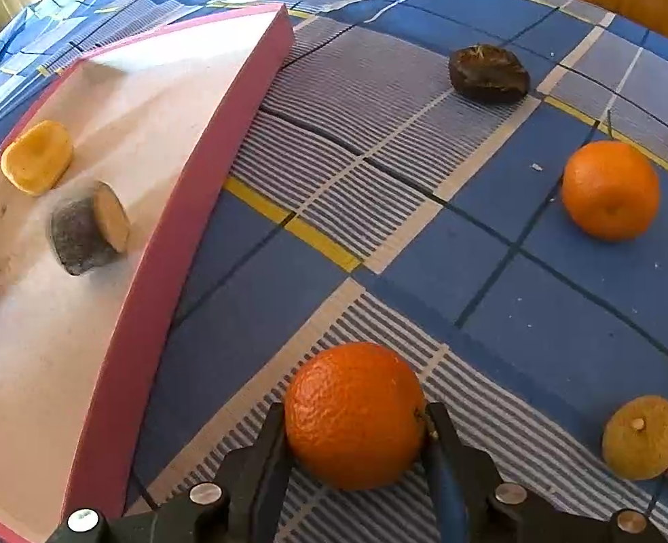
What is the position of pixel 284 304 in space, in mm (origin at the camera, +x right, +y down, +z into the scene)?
(-17, 11, 144)

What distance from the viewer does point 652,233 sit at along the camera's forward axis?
0.471 ft

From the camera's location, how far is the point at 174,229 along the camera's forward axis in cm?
14.1

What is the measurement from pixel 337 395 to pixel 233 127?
5.33 inches

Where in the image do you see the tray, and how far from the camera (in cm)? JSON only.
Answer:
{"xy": [203, 155], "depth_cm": 15.5}

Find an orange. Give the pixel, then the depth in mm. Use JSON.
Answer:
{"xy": [354, 417], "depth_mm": 93}

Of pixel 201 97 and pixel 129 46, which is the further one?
pixel 129 46

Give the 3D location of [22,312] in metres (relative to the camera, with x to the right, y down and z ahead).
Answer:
(-0.152, 0.016, 0.161)

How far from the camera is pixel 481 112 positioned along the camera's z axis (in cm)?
19.3

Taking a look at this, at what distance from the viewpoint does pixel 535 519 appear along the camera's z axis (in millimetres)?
61

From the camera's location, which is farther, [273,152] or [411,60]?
[411,60]

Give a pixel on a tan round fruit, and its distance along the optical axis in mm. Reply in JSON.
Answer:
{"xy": [641, 436], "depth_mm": 85}

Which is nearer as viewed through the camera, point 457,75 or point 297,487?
point 297,487

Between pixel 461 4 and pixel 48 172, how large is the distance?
1.024 feet

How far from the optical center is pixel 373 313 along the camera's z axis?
13.9 centimetres

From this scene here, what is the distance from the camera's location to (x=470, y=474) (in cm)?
7.9

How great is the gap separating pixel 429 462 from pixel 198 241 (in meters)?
0.119

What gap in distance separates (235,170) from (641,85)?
26.1cm

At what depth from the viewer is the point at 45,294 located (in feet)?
0.536

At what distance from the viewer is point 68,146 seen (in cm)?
20.9
